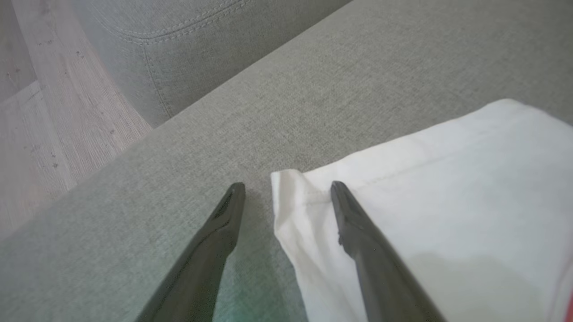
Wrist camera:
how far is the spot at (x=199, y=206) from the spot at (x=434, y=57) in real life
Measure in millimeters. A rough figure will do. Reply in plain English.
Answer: Straight line: 162 mm.
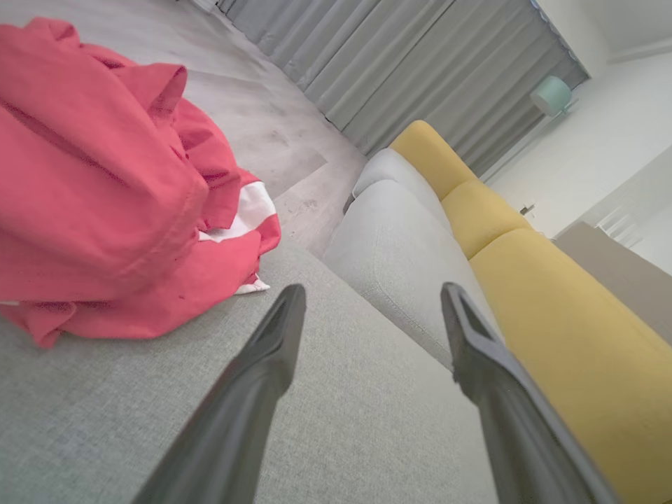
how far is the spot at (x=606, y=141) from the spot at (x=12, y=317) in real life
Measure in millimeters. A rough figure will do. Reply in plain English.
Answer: Straight line: 2739 mm.
